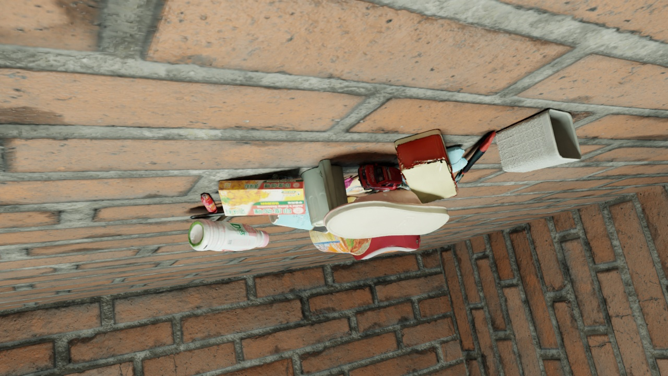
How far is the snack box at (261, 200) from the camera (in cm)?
90.0
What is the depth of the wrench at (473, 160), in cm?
101.9
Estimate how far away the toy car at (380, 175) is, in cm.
97.7
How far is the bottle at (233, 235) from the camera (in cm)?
108.3
